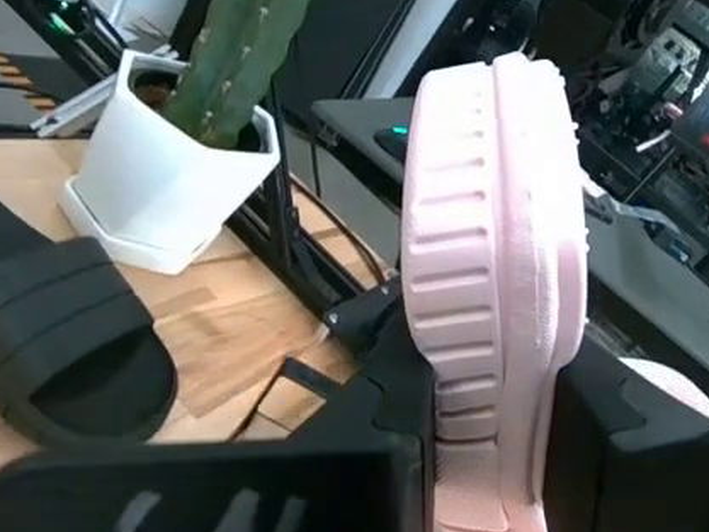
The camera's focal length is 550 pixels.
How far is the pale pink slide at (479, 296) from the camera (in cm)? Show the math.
Real span ≈ 2.7 cm
Endpoints: (403, 296), (585, 296)
Span in the image = 585 - 403 = 182 px
Distance from the camera = focal length × real span / span in the image = 550 × 2.7 / 182 = 8.2 cm
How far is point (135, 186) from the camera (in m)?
0.42
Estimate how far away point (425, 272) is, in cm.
8.2
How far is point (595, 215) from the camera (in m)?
1.03
